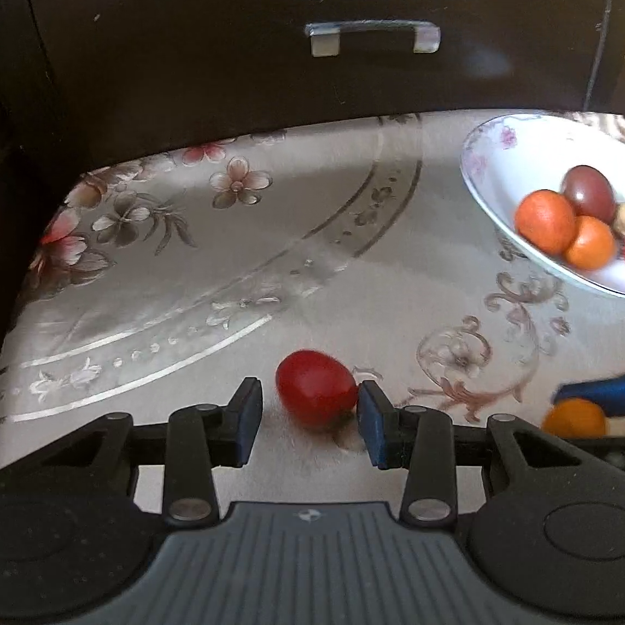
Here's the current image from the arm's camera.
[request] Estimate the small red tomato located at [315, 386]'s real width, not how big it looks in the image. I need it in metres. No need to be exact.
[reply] About 0.03 m, judging by the image.
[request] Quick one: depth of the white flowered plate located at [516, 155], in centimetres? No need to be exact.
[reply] The depth is 26 cm.
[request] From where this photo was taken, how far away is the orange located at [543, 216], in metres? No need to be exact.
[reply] The orange located at [543, 216] sits about 0.18 m away.
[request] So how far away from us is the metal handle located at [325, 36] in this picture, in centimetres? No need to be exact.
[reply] Looks like 22 cm.
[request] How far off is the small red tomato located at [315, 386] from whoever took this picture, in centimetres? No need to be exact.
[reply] The camera is 15 cm from the small red tomato located at [315, 386].
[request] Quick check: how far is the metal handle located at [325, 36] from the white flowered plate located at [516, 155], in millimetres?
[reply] Approximately 163 mm.
